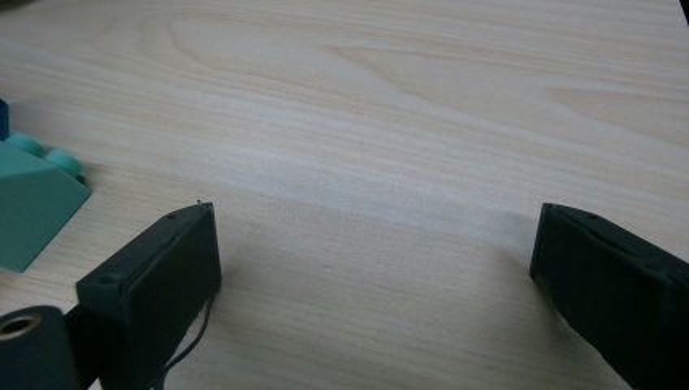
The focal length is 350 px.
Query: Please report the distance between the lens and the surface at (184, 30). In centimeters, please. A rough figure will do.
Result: Close to 15 centimeters.
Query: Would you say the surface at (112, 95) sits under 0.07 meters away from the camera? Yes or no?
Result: no
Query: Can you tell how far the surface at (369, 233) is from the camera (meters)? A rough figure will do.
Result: Looks like 0.11 meters.
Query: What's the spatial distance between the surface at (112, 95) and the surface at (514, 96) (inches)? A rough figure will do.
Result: I get 6 inches.
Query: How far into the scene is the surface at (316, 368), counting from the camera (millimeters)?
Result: It's about 88 millimeters away.
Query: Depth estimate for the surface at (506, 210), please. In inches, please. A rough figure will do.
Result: 4 inches.
